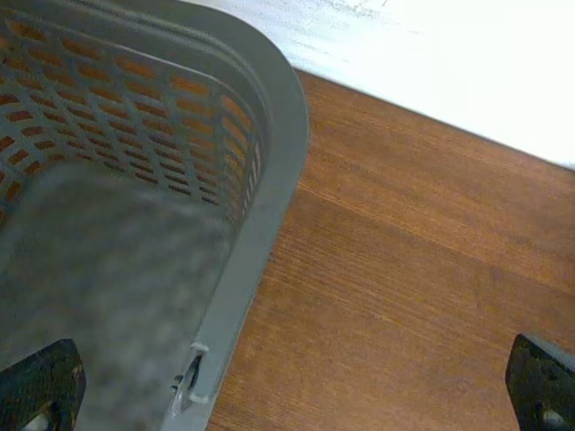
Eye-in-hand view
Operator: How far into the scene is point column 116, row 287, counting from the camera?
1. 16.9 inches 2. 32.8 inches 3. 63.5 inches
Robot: 1.
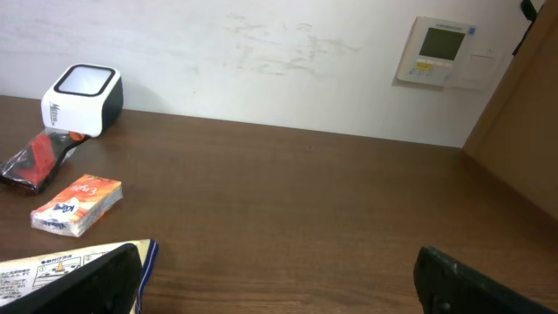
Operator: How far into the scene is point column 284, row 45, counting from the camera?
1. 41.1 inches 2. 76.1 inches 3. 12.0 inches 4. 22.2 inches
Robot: 4.
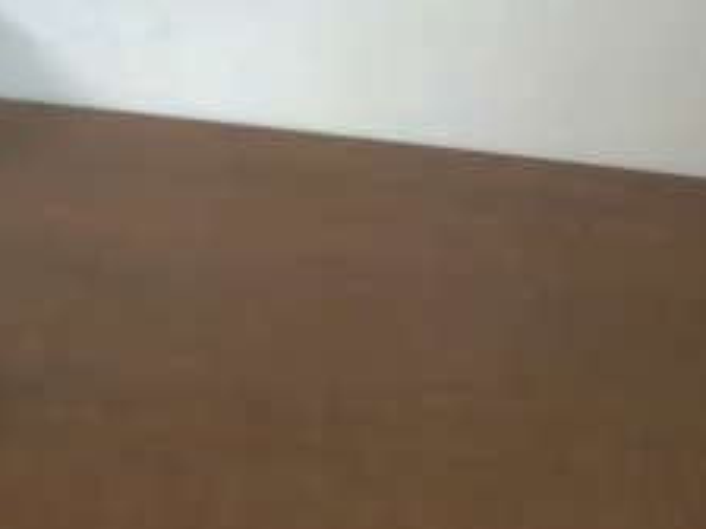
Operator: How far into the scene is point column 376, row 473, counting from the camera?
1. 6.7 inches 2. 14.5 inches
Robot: 2.
